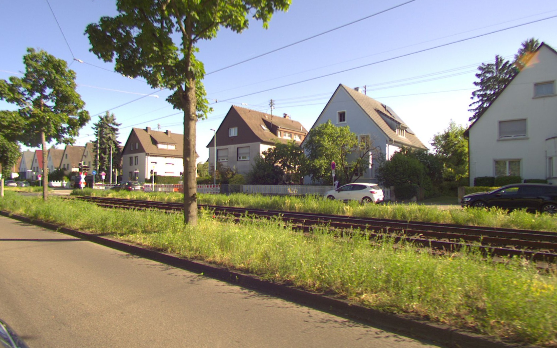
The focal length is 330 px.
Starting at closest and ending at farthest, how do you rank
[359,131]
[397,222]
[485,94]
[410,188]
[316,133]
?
1. [397,222]
2. [410,188]
3. [316,133]
4. [359,131]
5. [485,94]

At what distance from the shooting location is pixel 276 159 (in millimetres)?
35286

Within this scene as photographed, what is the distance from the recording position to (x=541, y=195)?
15.6 metres

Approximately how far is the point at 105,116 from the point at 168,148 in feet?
42.2

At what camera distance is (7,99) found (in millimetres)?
13430

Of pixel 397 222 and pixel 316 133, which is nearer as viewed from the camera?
pixel 397 222

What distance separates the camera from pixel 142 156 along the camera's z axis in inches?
2310

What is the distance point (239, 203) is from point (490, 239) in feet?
40.1

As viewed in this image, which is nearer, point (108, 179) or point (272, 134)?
point (272, 134)

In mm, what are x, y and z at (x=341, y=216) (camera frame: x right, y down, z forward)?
(2626, 1706, 13693)

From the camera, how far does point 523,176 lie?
24137 mm

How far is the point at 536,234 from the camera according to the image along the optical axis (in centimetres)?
907

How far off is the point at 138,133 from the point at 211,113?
58.4m

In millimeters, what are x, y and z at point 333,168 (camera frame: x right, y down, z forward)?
(4102, -379, 24633)

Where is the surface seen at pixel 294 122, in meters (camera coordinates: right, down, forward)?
(2.67, -8.38, 54.72)

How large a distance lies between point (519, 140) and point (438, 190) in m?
10.0

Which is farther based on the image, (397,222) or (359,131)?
(359,131)

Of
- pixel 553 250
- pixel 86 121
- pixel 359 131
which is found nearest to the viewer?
pixel 553 250

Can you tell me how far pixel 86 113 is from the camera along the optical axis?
49.3 feet

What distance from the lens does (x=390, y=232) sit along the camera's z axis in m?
9.93

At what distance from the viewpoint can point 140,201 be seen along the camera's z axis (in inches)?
968

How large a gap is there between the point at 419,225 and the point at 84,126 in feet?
48.8

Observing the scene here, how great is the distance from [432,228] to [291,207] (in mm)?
6835
